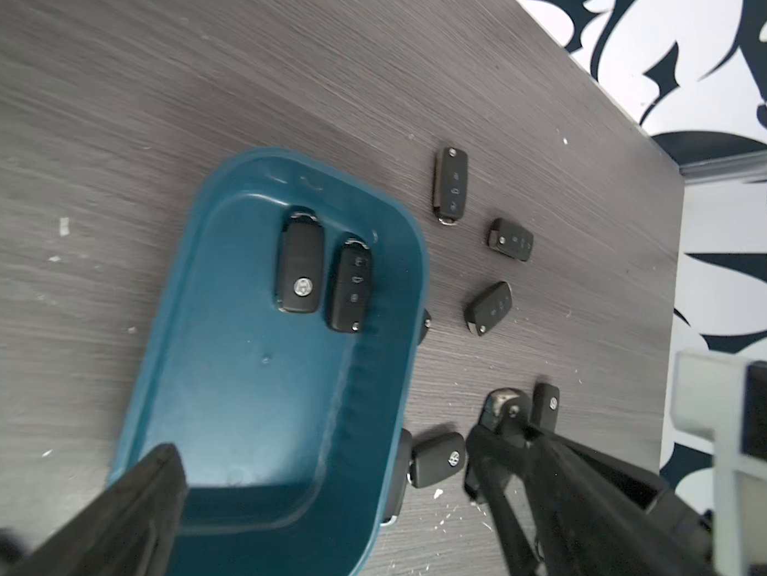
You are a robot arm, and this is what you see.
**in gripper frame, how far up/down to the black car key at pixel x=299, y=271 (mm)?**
40 mm down

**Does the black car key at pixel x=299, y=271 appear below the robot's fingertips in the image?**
no

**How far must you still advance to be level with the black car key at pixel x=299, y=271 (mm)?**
170 mm

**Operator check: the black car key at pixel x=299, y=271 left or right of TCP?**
left

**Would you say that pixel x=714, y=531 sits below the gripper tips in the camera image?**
yes

